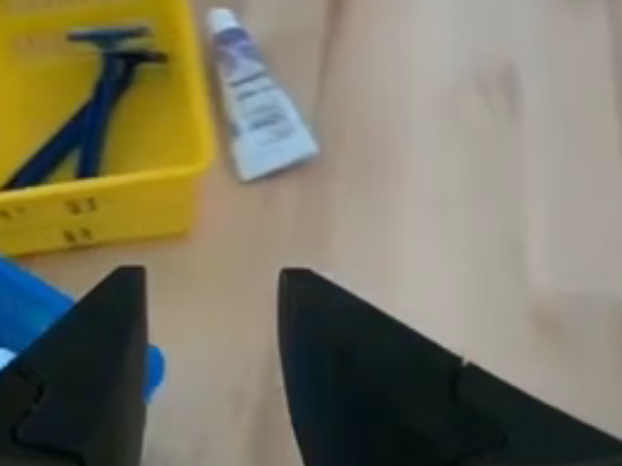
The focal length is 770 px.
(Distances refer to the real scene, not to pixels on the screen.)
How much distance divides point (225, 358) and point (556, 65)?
222 mm

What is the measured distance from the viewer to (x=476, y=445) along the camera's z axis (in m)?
0.064

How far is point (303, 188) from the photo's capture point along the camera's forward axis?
0.349 meters

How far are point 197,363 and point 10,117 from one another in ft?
0.540

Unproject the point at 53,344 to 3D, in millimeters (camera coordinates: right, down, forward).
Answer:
(-27, 12, 78)

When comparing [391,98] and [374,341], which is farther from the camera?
[391,98]

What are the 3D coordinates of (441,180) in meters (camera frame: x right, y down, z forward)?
(0.054, -0.023, 0.353)

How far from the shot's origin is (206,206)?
1.116 feet

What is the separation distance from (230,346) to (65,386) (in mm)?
236

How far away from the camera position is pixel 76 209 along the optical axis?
0.290m

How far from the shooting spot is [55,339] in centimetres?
7.9

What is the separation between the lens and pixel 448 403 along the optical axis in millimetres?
71

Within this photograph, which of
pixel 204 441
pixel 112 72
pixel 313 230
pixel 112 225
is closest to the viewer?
pixel 204 441

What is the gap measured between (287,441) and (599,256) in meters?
0.146

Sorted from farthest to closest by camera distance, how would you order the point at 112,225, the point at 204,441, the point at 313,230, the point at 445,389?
the point at 313,230 → the point at 112,225 → the point at 204,441 → the point at 445,389

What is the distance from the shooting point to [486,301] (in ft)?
1.046

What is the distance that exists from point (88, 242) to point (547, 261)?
0.611ft

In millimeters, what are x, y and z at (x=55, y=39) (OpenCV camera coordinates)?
(-132, -101, 378)

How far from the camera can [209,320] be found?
1.011 ft

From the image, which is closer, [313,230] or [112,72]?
[313,230]

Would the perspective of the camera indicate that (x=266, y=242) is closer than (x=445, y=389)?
No

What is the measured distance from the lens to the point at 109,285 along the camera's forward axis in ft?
0.316

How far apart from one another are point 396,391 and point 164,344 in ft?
0.786
